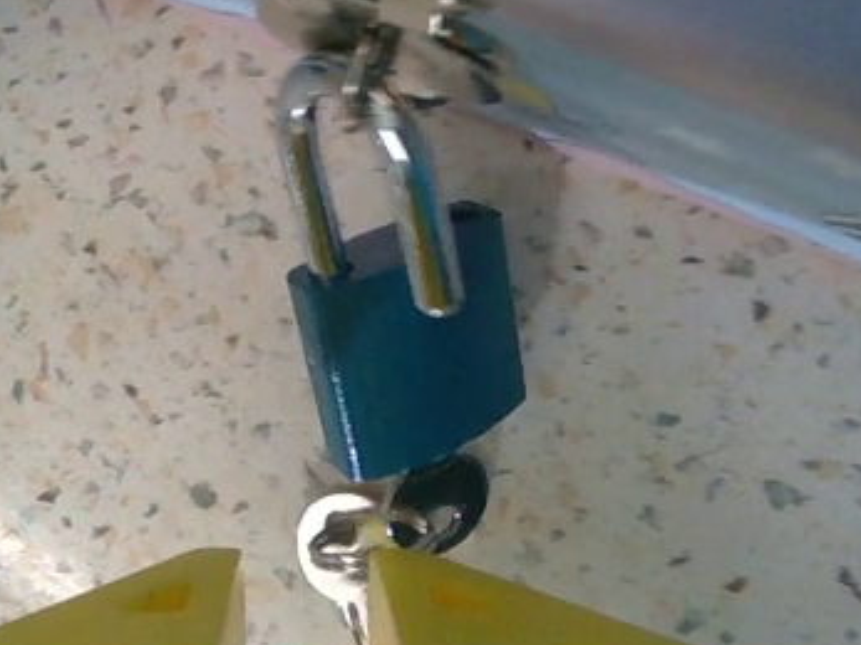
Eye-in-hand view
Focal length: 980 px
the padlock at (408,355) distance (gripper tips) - 3 cm
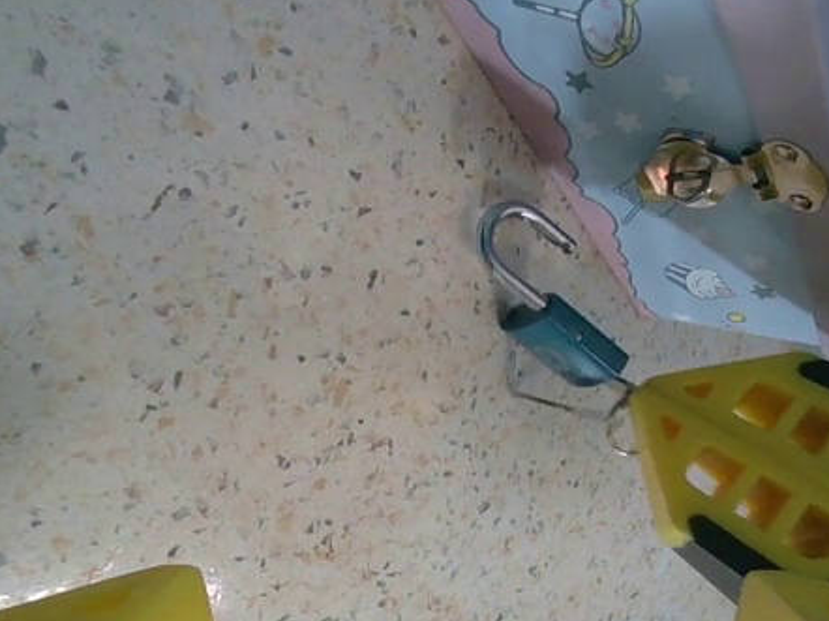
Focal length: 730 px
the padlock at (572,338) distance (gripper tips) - 9 cm
